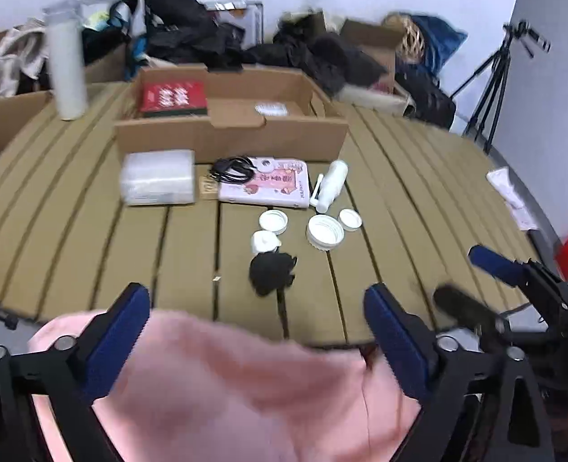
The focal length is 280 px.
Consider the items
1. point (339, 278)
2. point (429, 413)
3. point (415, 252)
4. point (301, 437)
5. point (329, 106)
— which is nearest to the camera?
point (429, 413)

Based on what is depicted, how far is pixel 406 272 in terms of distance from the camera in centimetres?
30.6

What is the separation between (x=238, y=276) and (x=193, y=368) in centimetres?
10.8

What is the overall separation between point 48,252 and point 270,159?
28.7 cm

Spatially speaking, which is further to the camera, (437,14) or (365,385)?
(437,14)

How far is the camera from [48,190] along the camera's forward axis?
257 millimetres

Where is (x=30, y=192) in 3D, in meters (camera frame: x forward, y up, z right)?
(0.246, 0.043, -0.328)

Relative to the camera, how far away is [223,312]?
0.231m

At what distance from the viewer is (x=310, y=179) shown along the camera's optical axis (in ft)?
1.212

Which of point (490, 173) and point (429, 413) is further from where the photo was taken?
point (490, 173)

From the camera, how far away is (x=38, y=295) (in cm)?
18.3

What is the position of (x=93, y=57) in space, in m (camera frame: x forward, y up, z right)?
(0.502, 0.460, -0.503)

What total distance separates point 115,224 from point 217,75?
329 millimetres

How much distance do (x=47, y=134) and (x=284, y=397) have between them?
1.649ft

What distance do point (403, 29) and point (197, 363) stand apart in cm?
91.2

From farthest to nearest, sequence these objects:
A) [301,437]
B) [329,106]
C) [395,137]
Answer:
1. [395,137]
2. [329,106]
3. [301,437]

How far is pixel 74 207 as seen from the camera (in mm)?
255

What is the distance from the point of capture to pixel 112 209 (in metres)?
0.268

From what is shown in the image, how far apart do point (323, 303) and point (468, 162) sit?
569mm

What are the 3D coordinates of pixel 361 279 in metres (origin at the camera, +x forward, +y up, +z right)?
(0.287, -0.052, 0.084)

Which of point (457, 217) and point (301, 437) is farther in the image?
point (457, 217)

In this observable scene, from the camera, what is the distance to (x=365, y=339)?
0.794ft

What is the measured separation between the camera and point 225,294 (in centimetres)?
24.3
